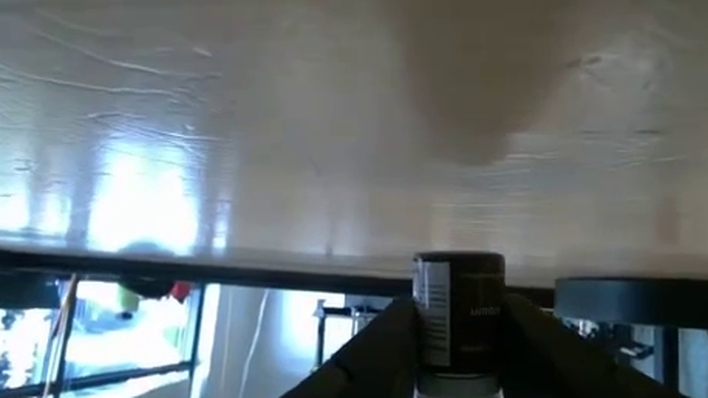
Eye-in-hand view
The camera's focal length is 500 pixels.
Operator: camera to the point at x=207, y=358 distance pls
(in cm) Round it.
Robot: 375
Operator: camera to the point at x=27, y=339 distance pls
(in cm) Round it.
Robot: 292
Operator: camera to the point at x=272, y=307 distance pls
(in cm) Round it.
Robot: 361
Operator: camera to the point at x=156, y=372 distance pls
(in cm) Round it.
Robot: 359
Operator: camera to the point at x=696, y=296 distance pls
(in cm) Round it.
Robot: 26
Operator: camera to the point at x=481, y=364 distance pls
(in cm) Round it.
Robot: 9
